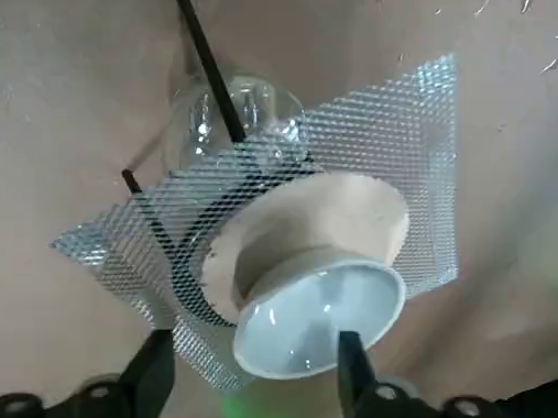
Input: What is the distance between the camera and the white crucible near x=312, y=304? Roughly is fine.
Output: 152 mm
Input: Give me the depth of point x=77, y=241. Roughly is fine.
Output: 123 mm
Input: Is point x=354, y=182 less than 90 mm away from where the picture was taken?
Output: No
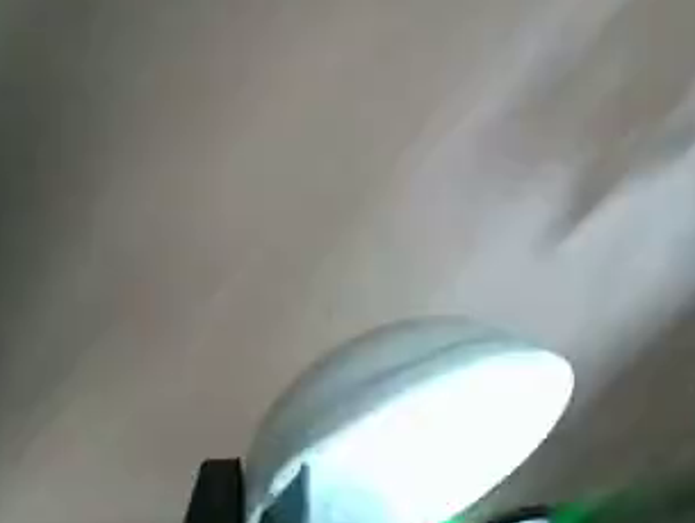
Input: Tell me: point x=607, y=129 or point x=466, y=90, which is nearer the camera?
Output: Point x=466, y=90
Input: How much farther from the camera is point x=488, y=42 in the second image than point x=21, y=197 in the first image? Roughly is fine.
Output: 150 mm
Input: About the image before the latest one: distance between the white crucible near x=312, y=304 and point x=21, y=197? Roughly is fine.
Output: 192 mm
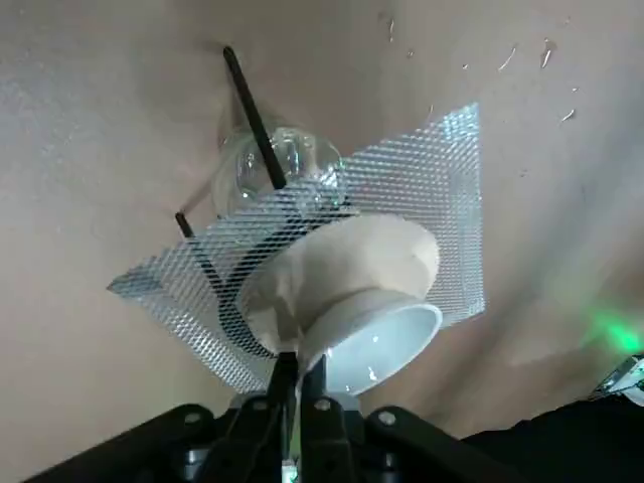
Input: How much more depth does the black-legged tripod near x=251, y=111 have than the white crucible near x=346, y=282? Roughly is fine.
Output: 34 mm
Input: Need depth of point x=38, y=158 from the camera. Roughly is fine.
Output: 207 mm
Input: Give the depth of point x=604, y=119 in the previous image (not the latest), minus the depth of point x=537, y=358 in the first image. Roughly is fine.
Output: -344 mm
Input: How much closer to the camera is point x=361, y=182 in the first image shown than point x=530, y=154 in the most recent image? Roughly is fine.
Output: 191 mm
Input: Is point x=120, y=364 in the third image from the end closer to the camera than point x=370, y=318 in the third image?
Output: No
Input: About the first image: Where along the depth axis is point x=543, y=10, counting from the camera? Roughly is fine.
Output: 288 mm
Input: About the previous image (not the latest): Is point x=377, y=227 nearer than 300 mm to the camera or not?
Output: No
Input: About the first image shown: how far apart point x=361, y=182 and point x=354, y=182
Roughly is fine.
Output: 3 mm
